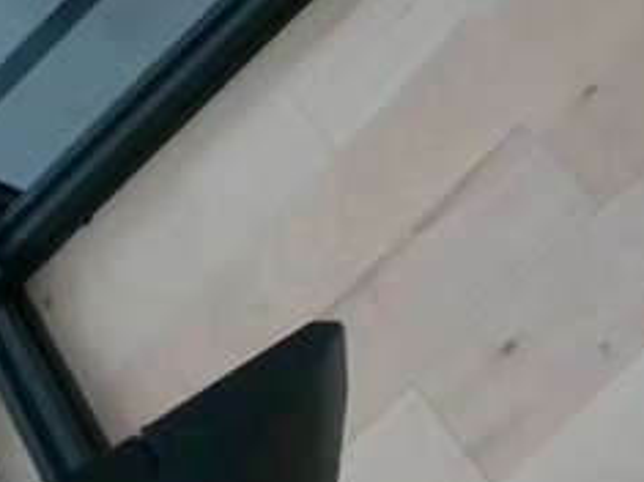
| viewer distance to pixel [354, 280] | 343mm |
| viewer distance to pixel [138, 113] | 396mm |
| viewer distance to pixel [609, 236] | 298mm |
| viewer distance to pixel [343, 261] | 347mm |
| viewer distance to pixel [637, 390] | 281mm |
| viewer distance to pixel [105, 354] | 391mm |
